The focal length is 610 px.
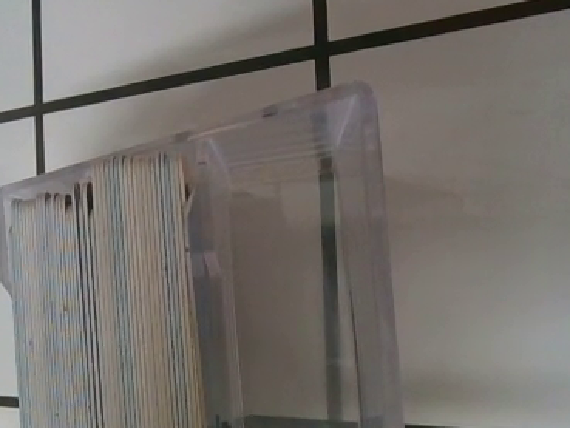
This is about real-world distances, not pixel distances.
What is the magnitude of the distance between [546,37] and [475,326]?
0.068 metres

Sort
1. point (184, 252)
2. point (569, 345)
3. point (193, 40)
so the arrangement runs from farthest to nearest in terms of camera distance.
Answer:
point (193, 40)
point (569, 345)
point (184, 252)

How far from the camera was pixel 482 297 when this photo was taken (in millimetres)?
149

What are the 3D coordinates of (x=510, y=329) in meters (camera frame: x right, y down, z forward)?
(0.052, 0.027, 0.146)

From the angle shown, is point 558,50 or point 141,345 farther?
point 558,50

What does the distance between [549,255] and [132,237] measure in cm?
9.5

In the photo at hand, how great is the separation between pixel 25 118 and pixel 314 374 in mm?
131

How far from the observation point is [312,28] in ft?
0.559

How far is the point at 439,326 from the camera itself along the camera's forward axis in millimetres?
151

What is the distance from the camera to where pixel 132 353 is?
0.104 metres

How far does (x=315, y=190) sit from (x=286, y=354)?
4.5 cm

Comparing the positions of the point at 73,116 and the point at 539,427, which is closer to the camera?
the point at 539,427

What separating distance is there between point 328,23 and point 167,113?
5.3 centimetres

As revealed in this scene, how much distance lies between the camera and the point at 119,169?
0.109 m

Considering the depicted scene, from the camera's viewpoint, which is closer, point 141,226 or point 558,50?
point 141,226

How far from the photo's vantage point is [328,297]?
0.162 metres

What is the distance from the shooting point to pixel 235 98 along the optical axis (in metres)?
0.177

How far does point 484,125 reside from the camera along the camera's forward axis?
15.3cm

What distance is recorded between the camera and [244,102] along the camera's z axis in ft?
0.577

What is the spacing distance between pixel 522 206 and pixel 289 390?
7.4 centimetres

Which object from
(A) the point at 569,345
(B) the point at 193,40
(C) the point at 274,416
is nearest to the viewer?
(A) the point at 569,345

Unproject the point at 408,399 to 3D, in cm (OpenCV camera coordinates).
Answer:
(3.1, 4.6, 15.2)

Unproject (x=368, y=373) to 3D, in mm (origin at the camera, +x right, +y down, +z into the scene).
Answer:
(21, 41, 156)
